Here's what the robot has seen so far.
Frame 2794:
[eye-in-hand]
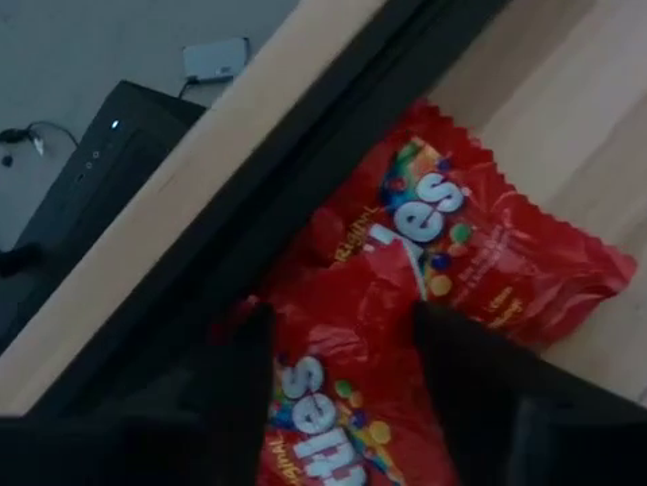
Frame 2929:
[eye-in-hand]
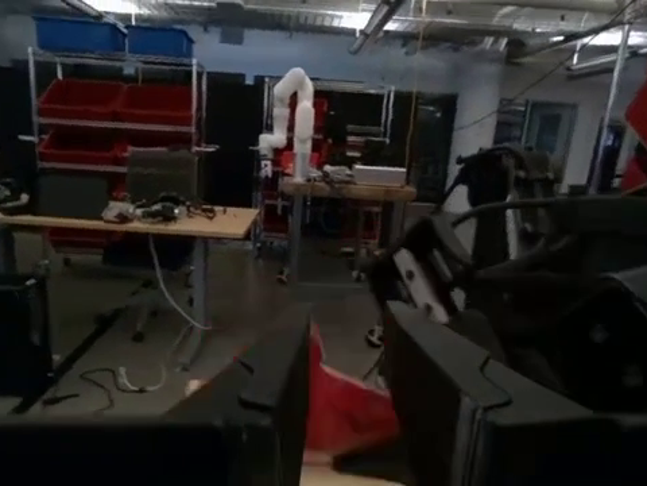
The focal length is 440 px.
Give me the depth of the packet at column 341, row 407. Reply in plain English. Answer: The packet at column 341, row 407 has a depth from the camera of 137 mm.
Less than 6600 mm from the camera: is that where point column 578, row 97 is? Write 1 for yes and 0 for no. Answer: 1
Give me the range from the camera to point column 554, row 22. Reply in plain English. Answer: The distance between the lens and point column 554, row 22 is 4412 mm.
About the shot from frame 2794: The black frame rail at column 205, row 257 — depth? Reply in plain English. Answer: The depth of the black frame rail at column 205, row 257 is 98 mm.
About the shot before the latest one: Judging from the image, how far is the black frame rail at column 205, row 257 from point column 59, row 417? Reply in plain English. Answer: The actual distance between the black frame rail at column 205, row 257 and point column 59, row 417 is close to 54 mm.
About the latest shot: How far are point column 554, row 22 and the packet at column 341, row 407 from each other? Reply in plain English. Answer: The segment joining point column 554, row 22 and the packet at column 341, row 407 has a length of 5328 mm.
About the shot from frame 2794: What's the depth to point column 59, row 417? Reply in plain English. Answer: Point column 59, row 417 sits 102 mm from the camera.
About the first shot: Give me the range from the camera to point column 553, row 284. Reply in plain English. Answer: Measured from the camera, point column 553, row 284 is 103 mm away.
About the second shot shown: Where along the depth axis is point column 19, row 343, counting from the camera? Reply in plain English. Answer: The camera sees point column 19, row 343 at a depth of 1882 mm.
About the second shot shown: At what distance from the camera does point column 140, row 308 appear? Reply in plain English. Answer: Point column 140, row 308 has a depth from the camera of 2944 mm.
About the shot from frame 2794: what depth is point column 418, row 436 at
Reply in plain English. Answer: The camera depth at point column 418, row 436 is 103 mm.
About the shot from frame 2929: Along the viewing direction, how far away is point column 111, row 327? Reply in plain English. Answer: Point column 111, row 327 appears at a camera distance of 2647 mm.
